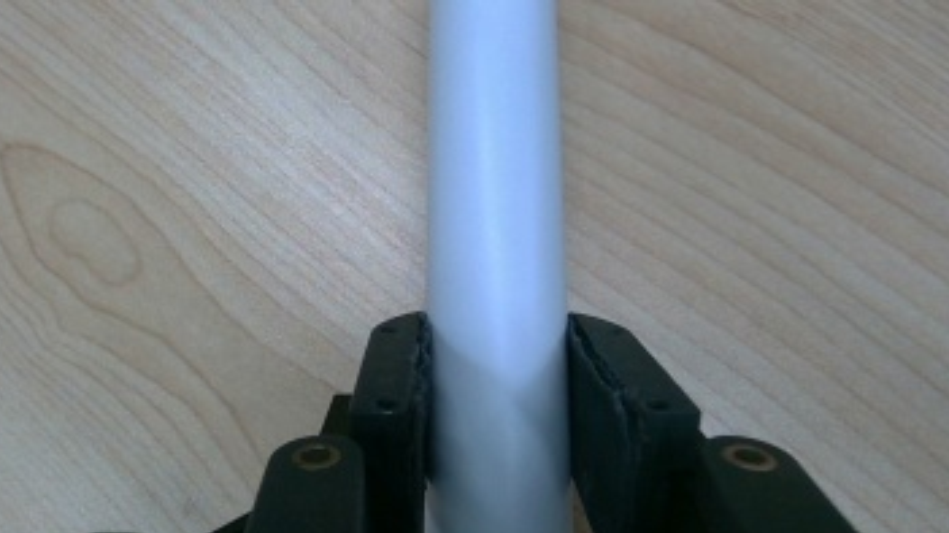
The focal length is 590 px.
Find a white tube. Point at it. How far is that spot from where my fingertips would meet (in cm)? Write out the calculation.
Where the fingertips would meet: pixel (491, 369), depth ≈ 11.2 cm
White tube: pixel (498, 269), depth ≈ 8.9 cm
Ahead = object depth - fingertip depth = 8.9 - 11.2 = -2.3 cm
Right of the fingertips ≈ -0.1 cm
Down from the fingertips ≈ -1.7 cm
Straight-line distance = √(ahead² + right² + down²) = √((-2.3)² + (-0.1)² + (-1.7)²) = 2.9 cm
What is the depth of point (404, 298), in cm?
11.9
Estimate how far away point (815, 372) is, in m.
0.11
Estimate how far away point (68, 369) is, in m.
0.12
